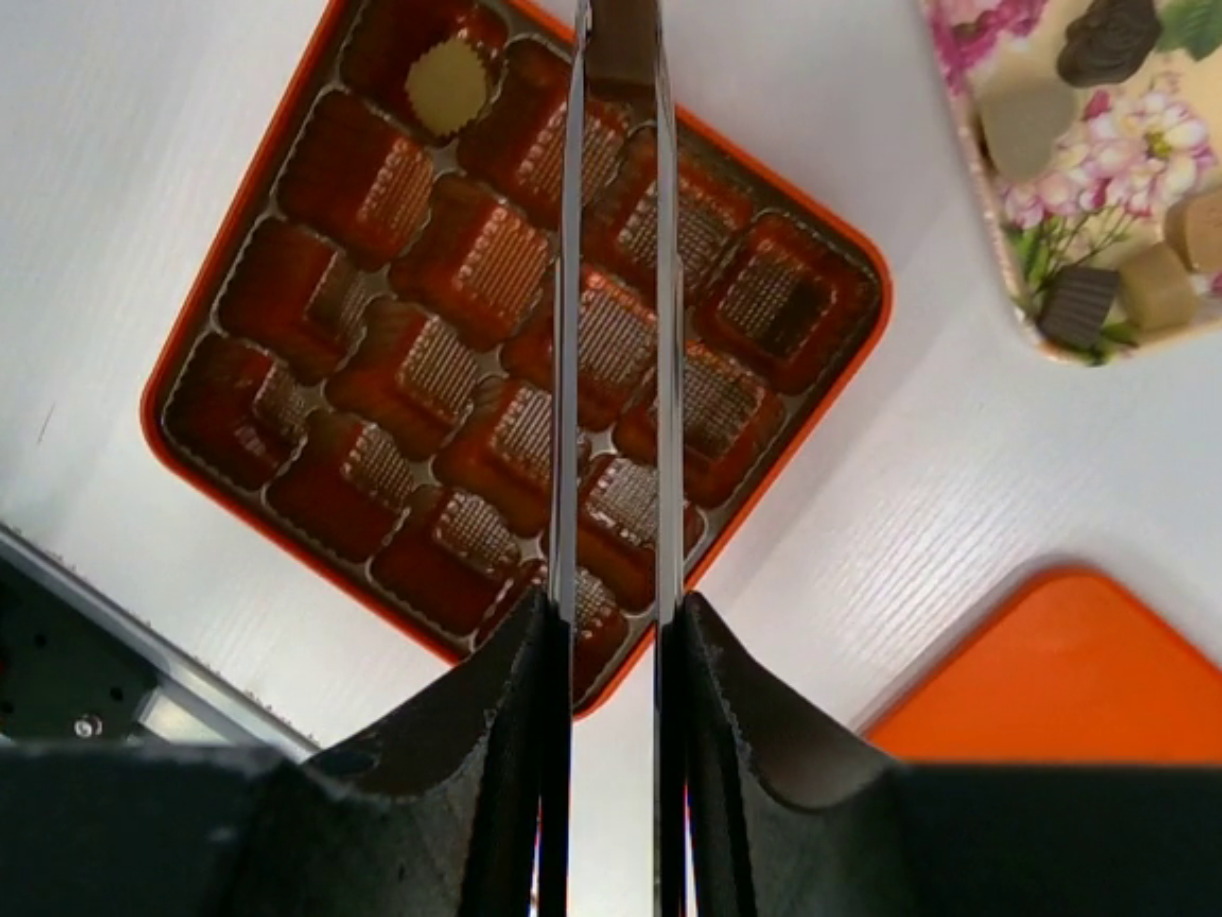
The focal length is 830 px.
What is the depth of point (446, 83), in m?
0.263
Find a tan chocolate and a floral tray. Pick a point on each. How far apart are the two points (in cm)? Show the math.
Tan chocolate: at (1159, 296), depth ≈ 25.1 cm
Floral tray: at (1210, 115), depth ≈ 25.2 cm
Gap in the image plane ≈ 5.8 cm
Depth gap = 25.2 − 25.1 = 0.1 cm
Distance = √(gap in the image plane² + depth gap²) = √(5.8² + 0.1²) = 5.8 cm
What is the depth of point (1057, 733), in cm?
30.5
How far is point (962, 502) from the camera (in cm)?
29.3
